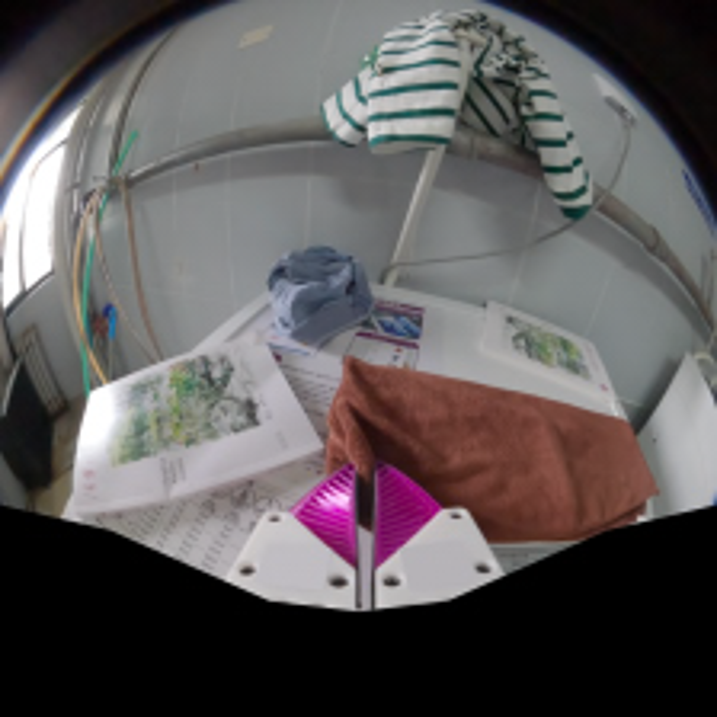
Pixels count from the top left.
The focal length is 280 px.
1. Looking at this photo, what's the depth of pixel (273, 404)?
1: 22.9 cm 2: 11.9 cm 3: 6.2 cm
1
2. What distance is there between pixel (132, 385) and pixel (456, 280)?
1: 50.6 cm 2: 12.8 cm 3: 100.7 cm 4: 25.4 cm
1
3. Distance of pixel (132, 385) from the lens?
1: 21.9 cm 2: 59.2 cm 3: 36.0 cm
1
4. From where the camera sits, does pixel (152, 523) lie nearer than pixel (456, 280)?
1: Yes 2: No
1
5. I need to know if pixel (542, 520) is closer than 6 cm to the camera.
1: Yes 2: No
2
